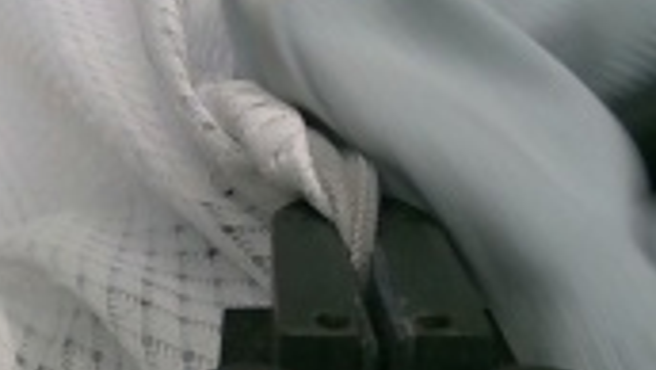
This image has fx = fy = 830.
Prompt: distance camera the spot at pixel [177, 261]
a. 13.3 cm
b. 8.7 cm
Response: a

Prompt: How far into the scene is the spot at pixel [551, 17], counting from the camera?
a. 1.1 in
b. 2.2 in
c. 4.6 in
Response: c

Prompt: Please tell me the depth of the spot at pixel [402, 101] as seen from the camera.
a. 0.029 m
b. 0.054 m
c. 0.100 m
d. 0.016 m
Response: c

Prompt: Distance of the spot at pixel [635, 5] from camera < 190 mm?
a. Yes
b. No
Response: a

